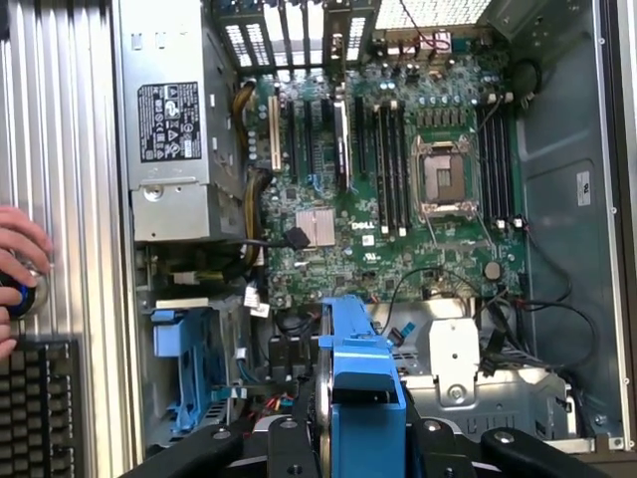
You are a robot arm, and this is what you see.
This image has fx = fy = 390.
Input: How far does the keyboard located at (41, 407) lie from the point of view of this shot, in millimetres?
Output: 453
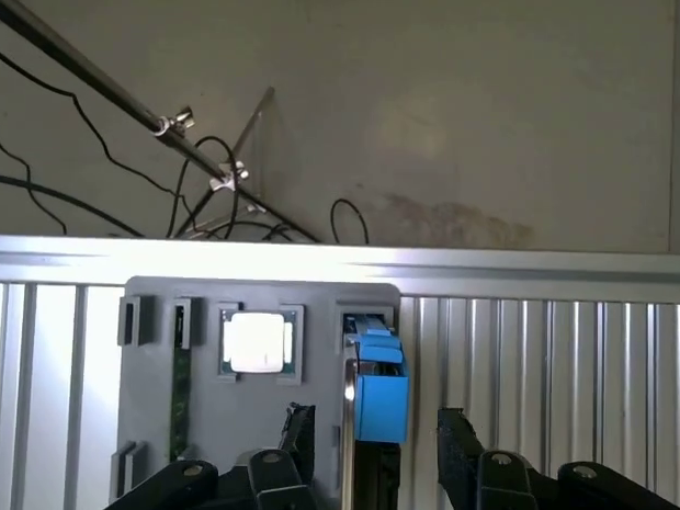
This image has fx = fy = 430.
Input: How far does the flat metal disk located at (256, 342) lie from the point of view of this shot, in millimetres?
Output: 307
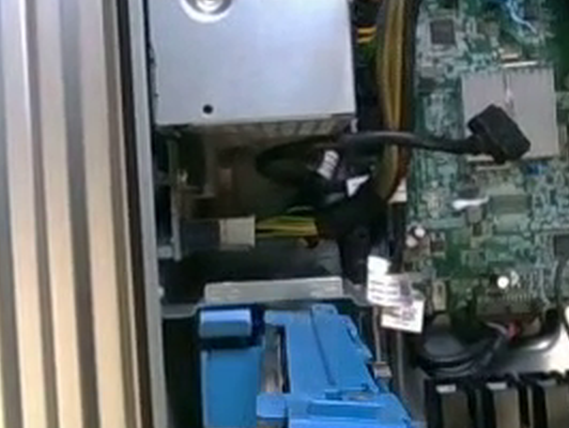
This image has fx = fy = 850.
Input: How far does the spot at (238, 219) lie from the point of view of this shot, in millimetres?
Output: 327
